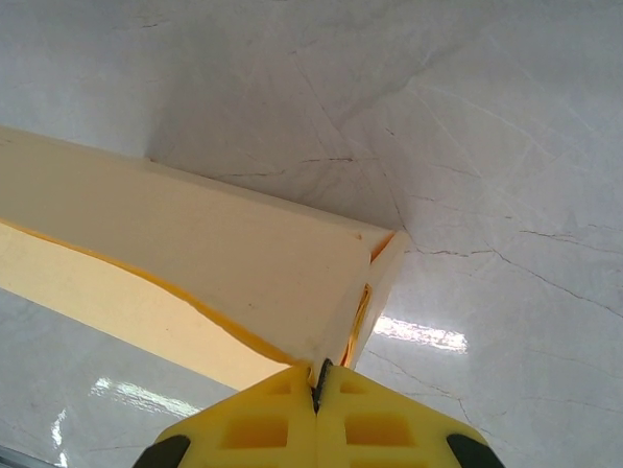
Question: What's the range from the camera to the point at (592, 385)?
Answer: About 20.3 cm.

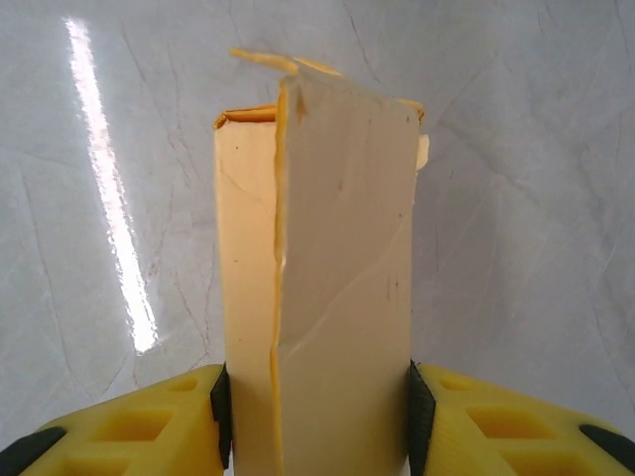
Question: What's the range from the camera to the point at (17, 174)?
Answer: About 18.3 cm.

